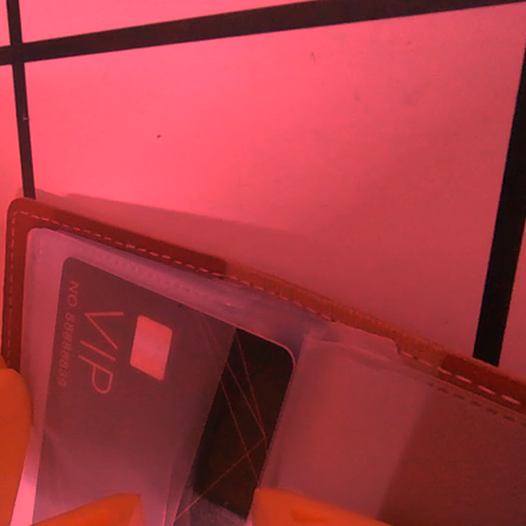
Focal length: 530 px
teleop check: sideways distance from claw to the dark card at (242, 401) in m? 0.008 right
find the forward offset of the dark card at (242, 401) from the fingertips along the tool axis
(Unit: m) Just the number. 0.008
